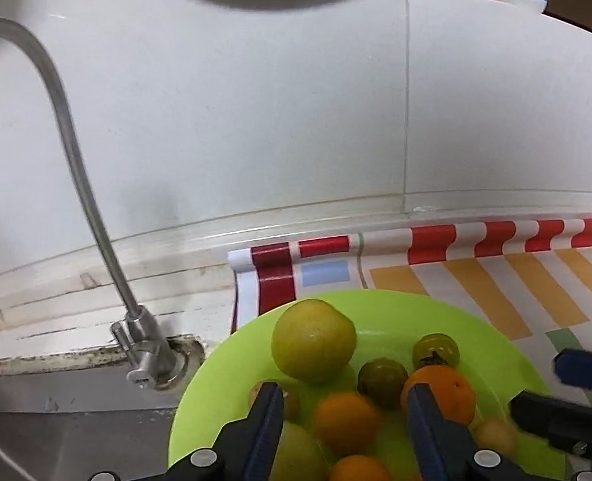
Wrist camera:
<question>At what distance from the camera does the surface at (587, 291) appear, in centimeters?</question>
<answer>24.6</answer>
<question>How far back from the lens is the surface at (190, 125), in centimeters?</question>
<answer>26.0</answer>
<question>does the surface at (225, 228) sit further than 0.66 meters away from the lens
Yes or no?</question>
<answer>no</answer>
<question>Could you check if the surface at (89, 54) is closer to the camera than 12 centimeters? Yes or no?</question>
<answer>no</answer>
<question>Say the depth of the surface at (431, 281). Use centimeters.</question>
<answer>28.6</answer>
